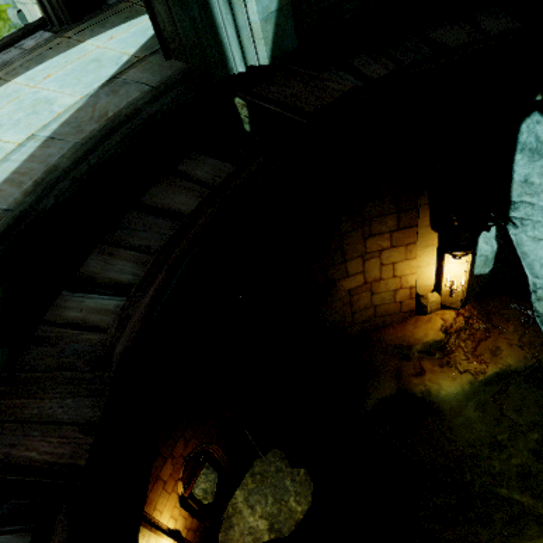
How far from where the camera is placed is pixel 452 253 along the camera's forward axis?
10.1 metres

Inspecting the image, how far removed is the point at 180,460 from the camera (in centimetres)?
1067

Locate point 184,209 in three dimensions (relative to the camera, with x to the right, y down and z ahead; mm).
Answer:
(-665, -467, 3323)

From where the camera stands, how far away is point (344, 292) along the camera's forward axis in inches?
440

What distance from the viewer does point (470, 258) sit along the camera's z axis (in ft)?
35.5

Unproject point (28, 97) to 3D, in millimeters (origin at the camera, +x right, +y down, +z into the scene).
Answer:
(-2370, -1697, 4133)

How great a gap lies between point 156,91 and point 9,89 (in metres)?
2.21

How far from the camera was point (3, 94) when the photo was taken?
4.36 meters

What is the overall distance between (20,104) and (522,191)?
16.3 ft

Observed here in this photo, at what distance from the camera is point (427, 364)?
40.0 ft

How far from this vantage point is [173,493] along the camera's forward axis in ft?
34.9

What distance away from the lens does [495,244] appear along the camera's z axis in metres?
12.2

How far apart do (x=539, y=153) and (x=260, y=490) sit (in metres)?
12.3

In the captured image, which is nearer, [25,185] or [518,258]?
[25,185]

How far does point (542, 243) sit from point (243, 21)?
3240mm

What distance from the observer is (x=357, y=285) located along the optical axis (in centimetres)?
1116

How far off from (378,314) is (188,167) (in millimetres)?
9487

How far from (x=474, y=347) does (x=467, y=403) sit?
1.43 metres

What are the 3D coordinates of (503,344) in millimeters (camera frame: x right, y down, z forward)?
(5833, 1842, 12094)
